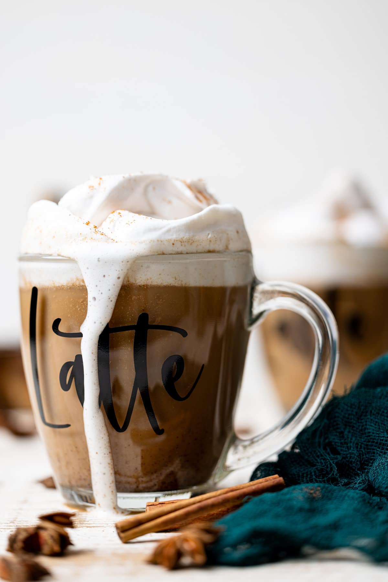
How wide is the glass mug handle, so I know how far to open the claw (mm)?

I'd estimate 41 mm.

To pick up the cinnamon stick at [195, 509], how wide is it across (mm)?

I'd put it at 8 mm.

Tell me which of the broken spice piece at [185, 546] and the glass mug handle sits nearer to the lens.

I'd say the broken spice piece.

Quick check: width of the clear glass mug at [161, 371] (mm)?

roughly 120 mm

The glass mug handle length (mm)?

Somewhere around 73 mm.

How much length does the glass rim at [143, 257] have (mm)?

Around 90 mm long.

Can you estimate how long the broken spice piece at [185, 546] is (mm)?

About 26 mm, I think.

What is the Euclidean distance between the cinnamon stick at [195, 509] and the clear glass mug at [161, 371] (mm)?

Roughly 53 mm.

